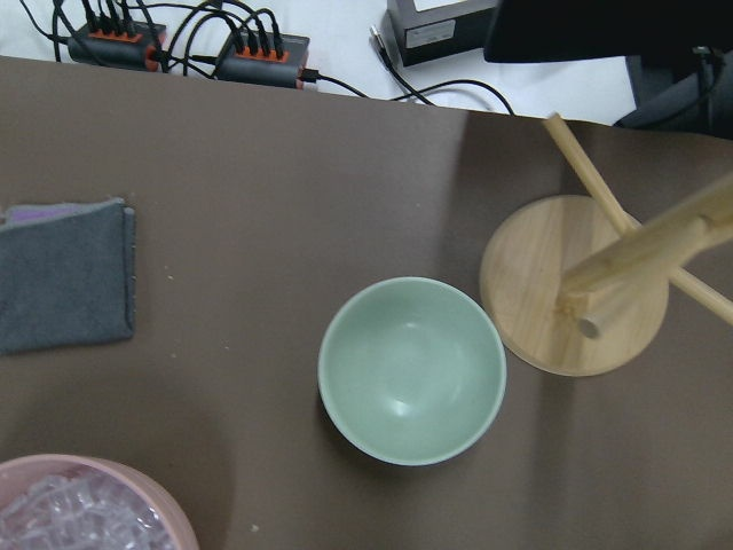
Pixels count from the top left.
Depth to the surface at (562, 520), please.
About 16.0 inches.
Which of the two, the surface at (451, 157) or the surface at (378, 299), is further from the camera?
The surface at (451, 157).
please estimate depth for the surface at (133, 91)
About 19.7 inches.
